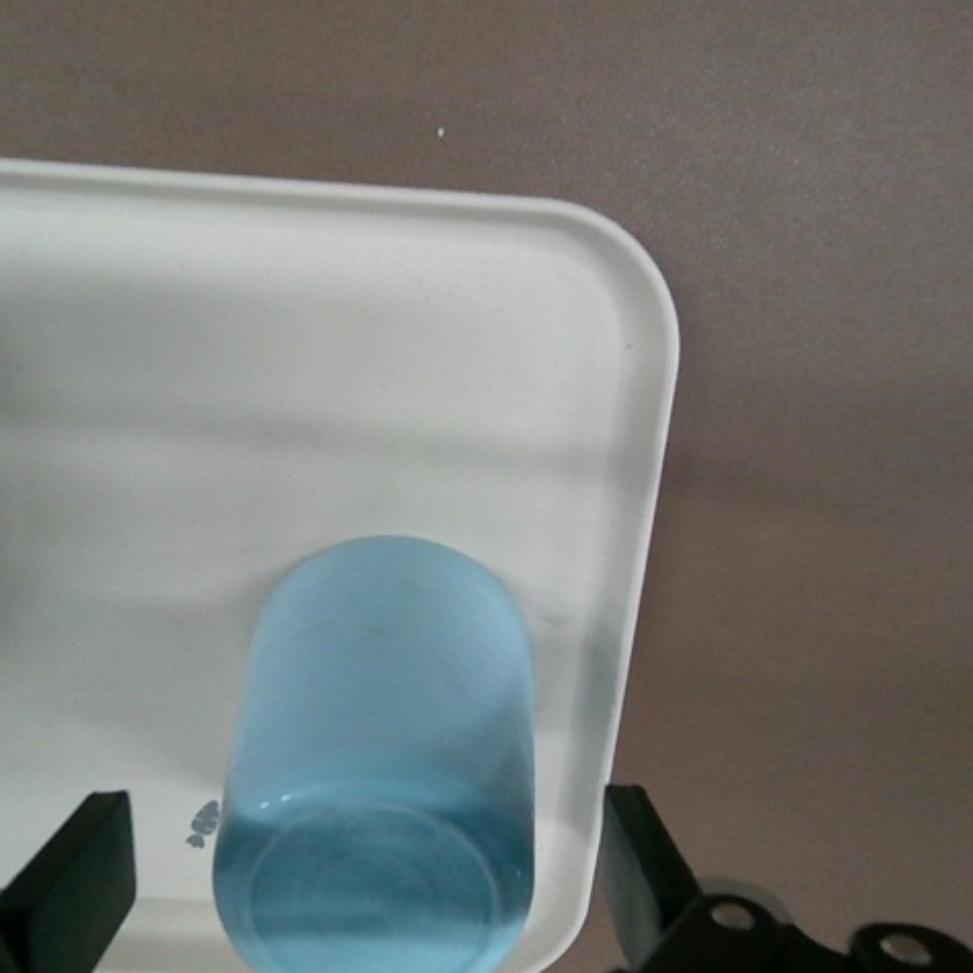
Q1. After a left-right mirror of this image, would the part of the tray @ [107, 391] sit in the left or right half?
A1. right

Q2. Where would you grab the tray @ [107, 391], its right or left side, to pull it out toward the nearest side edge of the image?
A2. left

